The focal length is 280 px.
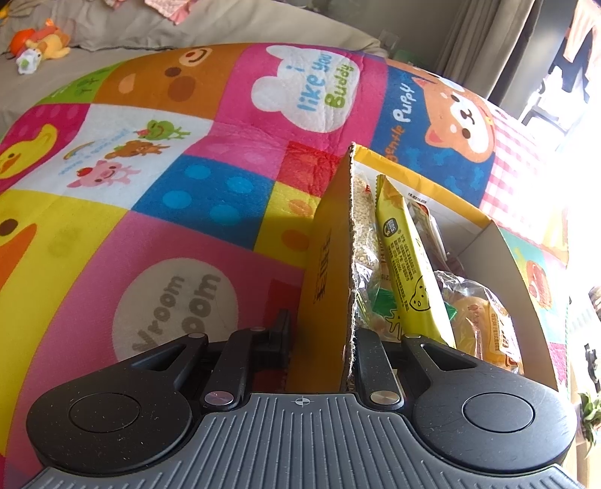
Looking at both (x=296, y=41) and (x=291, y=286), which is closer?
(x=291, y=286)

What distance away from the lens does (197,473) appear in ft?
0.118

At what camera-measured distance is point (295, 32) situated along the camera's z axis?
28.96 inches

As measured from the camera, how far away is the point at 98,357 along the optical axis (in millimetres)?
112

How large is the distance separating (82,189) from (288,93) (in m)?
0.261

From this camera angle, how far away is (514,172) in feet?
1.175

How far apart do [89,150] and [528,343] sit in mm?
454

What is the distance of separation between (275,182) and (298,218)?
1.97 inches

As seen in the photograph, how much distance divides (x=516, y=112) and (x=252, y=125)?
88.2 centimetres

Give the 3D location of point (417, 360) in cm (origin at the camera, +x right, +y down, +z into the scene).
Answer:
(3.4, 3.3, 7.3)

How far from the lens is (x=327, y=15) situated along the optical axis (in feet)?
2.493

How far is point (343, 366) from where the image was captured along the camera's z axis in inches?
3.25

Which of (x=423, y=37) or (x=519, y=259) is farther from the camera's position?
(x=423, y=37)

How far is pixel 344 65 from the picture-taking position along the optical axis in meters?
0.323

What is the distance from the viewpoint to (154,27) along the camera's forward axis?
698 mm

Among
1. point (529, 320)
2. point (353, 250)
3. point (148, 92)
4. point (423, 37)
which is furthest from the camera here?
point (423, 37)

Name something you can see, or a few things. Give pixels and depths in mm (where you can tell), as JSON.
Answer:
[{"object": "yellow cardboard box", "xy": [326, 263]}, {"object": "wrapped bun", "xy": [483, 327], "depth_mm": 125}, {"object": "long yellow snack packet", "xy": [406, 263], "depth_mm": 127}, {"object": "plush toy", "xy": [41, 41]}]

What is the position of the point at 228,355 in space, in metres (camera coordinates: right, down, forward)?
(-0.021, 0.031, 0.076)
